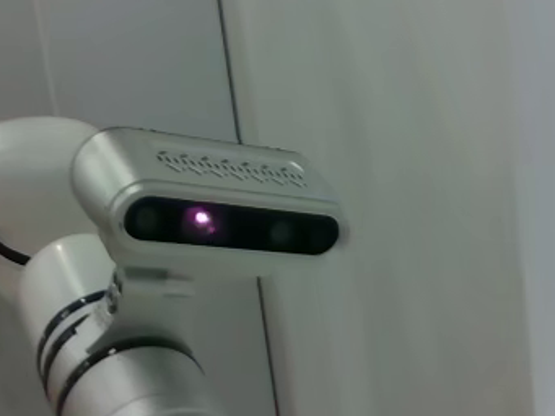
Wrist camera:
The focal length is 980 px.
[request] dist the spot at (202, 338) to the spot at (227, 340) (m)? Tell me briefly.
[reply] 0.05 m
[request] Which lies at a shorter distance from the camera: the spot at (541, 281) or the spot at (202, 338)? Answer in a sentence.
[reply] The spot at (541, 281) is closer to the camera.
[request] Does the spot at (17, 77) or the spot at (469, 156) sit farther from the camera? Answer in a sentence.
[reply] The spot at (17, 77) is farther.
[request] For my depth test, please say which of the spot at (380, 405) and the spot at (227, 340) is the farther object. Answer in a sentence.
[reply] It would be the spot at (227, 340).
[request] What's the camera depth reading for the spot at (402, 15) (m)? Tell me briefly.
[reply] Depth: 1.24 m.
